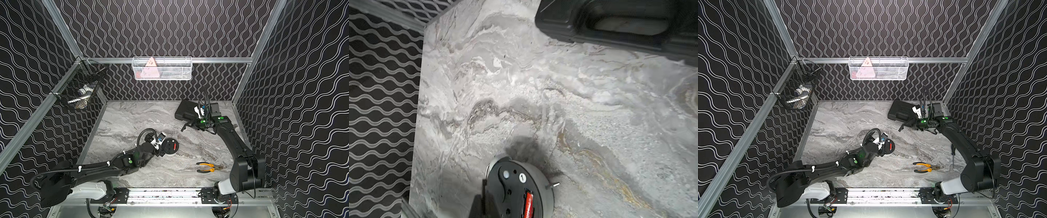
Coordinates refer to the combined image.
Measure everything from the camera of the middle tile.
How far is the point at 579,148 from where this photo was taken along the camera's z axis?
0.298 metres

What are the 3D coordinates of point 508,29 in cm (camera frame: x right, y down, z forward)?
(-3.8, -17.2, 40.2)

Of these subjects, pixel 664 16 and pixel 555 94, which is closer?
pixel 664 16

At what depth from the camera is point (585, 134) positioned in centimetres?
29.5

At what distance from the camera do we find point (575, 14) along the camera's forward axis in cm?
24.8

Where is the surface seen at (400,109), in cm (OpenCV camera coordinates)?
(-53.7, -0.1, 67.1)

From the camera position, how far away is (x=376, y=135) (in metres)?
0.600

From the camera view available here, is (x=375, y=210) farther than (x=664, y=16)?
Yes

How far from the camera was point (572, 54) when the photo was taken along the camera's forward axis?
0.316 metres

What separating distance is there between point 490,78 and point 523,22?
0.450 feet

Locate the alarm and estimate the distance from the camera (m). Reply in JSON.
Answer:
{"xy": [511, 185], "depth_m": 0.301}

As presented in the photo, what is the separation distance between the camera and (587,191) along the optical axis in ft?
0.940

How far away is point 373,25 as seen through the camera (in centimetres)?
58.8

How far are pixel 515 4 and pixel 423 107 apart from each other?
0.495m

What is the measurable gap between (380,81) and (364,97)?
85 mm

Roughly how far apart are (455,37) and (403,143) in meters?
0.501

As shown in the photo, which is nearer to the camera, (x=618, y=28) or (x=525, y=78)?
(x=618, y=28)

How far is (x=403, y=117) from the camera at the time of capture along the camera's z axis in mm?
683
